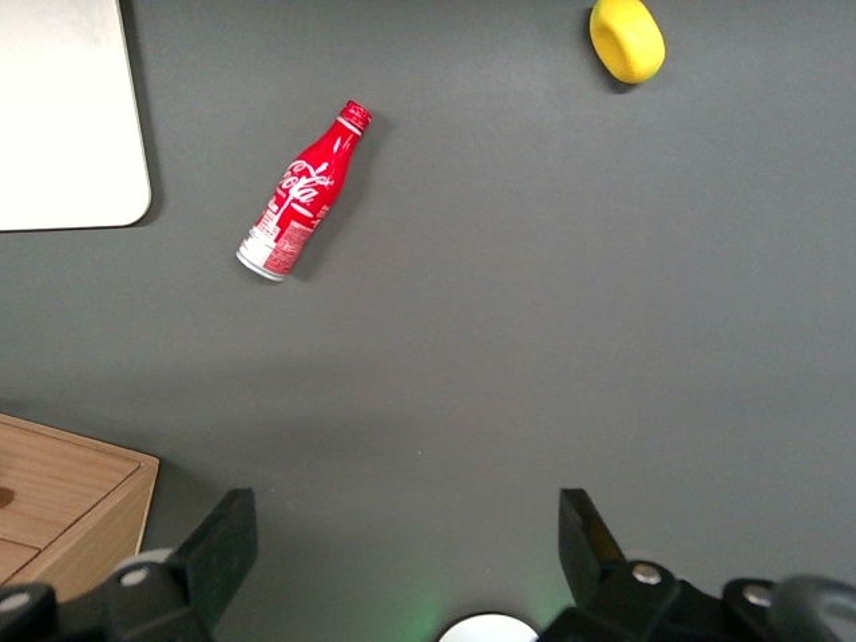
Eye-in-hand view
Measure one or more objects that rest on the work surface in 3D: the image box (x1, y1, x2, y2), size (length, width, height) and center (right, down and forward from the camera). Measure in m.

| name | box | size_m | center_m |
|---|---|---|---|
| red bottle | [237, 102, 372, 281] | [0.183, 0.050, 0.049] | [-0.113, -0.126, 0.503] |

